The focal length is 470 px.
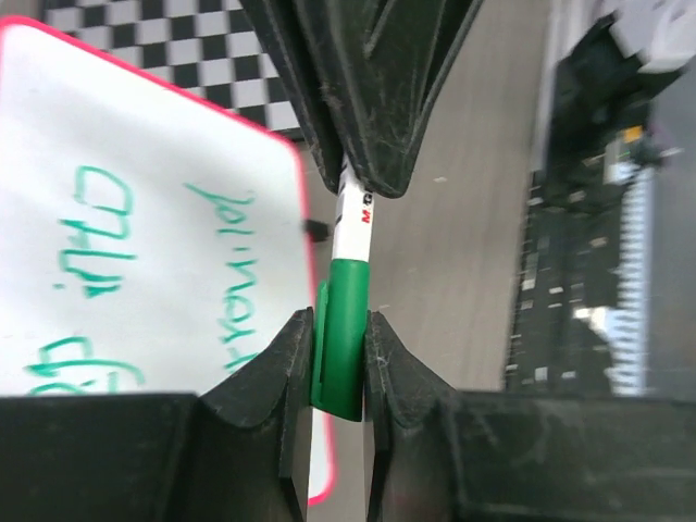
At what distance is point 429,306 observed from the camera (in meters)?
0.484

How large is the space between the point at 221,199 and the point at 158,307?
0.115 m

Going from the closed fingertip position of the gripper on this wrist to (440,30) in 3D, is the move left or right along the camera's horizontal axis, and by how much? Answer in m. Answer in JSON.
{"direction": "right", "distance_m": 0.029}

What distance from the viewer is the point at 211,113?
0.420 m

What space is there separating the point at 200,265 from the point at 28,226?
11.9cm

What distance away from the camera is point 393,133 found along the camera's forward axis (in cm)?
11.9

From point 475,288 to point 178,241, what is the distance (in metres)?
0.298

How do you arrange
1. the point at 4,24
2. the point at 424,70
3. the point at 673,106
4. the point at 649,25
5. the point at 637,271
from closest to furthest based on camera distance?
the point at 424,70 → the point at 4,24 → the point at 649,25 → the point at 637,271 → the point at 673,106

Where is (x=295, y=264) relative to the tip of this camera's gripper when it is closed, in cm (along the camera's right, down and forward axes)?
(-4.7, -1.5, 30.2)

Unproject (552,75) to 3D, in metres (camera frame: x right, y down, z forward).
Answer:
(0.253, -0.228, 0.580)

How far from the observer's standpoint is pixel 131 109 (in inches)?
13.96

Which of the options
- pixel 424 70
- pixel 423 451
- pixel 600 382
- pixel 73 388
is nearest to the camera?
pixel 423 451

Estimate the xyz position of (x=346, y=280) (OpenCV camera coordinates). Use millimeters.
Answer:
(0, 5, 118)

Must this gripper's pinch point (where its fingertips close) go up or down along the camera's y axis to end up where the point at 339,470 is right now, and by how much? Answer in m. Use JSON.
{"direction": "down", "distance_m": 0.175}

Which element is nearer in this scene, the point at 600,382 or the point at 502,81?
the point at 600,382

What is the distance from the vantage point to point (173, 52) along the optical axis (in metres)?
0.551

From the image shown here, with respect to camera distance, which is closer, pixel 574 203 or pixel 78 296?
pixel 78 296

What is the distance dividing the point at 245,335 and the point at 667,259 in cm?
44.9

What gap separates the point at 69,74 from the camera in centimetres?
32.3

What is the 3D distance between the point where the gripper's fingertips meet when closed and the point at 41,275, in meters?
0.216

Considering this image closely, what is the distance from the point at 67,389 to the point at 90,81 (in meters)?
0.217

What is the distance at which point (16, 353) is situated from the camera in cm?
25.1

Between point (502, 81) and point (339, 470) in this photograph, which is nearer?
point (339, 470)

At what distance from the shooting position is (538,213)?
20.41 inches

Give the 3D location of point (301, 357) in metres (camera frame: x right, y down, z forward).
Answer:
(-0.010, 0.022, 0.106)

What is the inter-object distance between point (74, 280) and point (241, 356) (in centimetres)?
13.6

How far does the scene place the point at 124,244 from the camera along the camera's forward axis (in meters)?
0.321
